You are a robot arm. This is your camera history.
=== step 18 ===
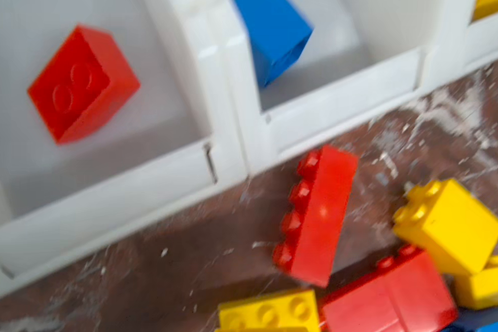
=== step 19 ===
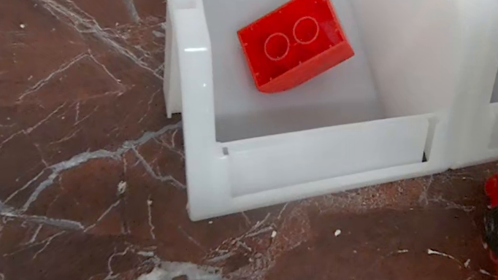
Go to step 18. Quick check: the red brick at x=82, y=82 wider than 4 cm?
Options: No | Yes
Yes
